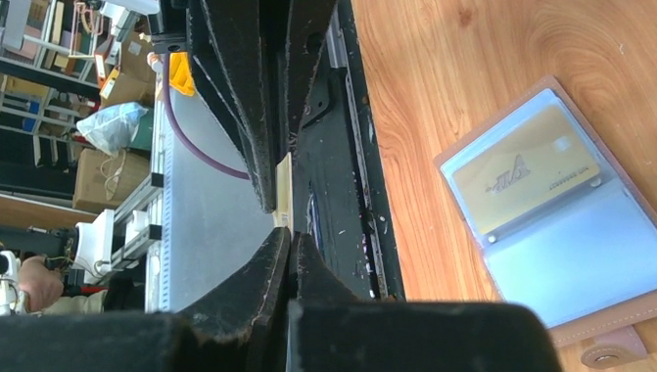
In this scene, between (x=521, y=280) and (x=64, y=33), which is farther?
(x=64, y=33)

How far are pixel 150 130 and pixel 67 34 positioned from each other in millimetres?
1794

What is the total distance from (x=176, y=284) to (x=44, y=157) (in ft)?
15.218

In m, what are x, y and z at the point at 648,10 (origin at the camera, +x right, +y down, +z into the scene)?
(0.191, -0.105, 0.258)

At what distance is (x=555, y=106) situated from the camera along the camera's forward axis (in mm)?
279

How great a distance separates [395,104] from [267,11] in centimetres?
26.2

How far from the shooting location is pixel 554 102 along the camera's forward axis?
11.04 inches

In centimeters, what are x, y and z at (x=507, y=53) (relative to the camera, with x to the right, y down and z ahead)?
(13.5, -10.0, 32.2)

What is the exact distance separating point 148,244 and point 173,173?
150 millimetres

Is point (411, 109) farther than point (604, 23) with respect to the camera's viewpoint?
Yes

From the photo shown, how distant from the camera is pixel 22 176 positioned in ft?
13.014

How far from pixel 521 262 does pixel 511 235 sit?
19 millimetres

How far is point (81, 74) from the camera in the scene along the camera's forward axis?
4102 mm

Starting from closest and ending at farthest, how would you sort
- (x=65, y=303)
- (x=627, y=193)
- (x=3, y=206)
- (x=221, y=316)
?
1. (x=221, y=316)
2. (x=627, y=193)
3. (x=65, y=303)
4. (x=3, y=206)

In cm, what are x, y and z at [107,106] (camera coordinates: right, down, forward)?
(-170.0, -61.3, 313.8)

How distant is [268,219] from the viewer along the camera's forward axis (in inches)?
20.72

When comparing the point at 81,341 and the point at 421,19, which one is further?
the point at 421,19

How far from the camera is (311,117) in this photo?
489 millimetres

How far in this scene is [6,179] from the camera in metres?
3.842

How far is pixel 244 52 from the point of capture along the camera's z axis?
153 mm

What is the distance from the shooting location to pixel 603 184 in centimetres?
25.3

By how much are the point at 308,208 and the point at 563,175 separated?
260 millimetres

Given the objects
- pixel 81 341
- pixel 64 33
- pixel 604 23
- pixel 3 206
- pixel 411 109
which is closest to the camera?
pixel 81 341
